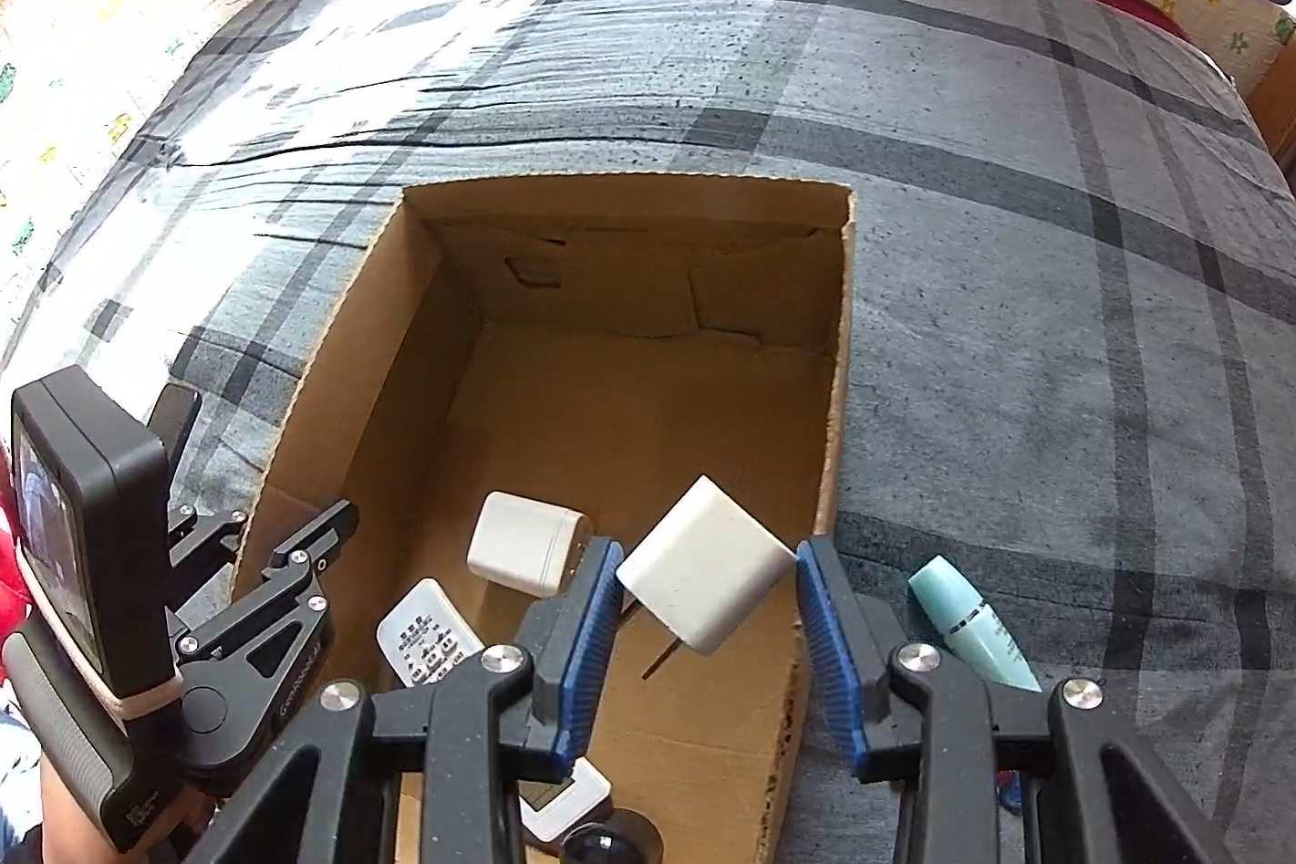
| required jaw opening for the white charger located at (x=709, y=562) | 2.6 centimetres |
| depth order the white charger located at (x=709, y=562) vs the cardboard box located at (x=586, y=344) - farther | the cardboard box |
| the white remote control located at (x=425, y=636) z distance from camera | 22.4 centimetres |
